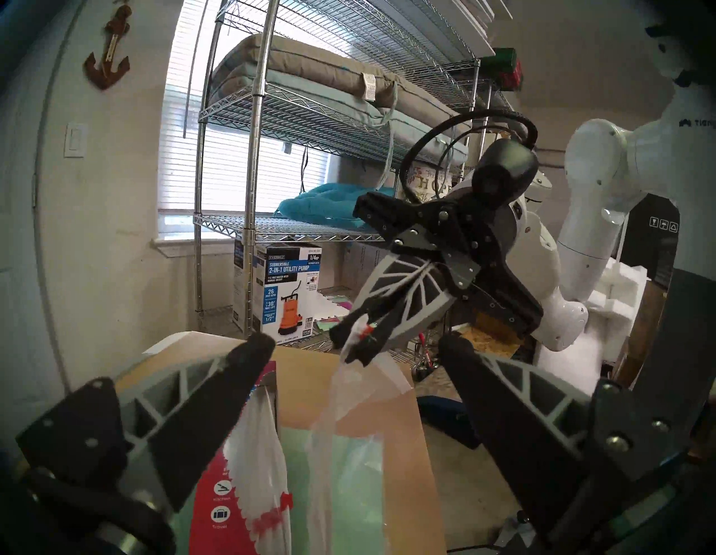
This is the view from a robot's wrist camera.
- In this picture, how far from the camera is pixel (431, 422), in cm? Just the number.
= 142.1
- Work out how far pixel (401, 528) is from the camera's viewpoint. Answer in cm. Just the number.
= 22.7
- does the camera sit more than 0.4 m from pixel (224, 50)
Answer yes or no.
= Yes.
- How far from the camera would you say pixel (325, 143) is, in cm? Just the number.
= 119.7
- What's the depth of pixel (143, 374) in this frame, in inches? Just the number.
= 15.6
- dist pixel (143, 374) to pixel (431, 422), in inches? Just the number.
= 56.1
